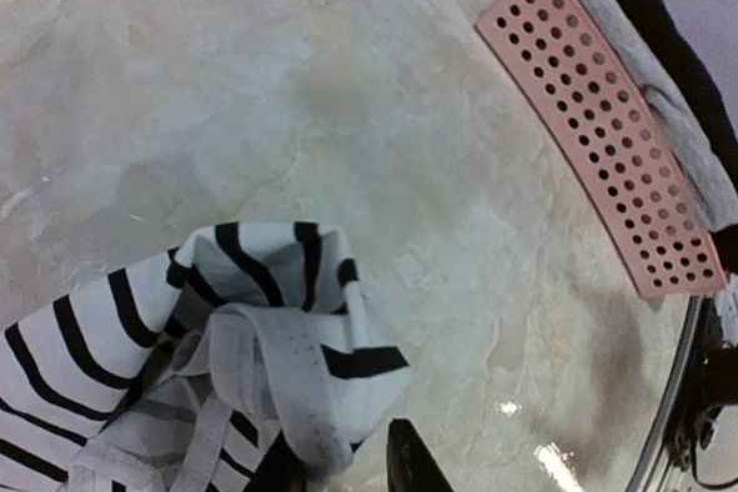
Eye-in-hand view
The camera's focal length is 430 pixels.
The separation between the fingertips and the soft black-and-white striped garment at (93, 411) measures 7.4 centimeters.
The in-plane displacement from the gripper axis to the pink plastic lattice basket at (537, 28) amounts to 12.9 centimeters to the right and 10.0 centimeters up.
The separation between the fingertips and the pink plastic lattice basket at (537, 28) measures 27.3 centimeters.
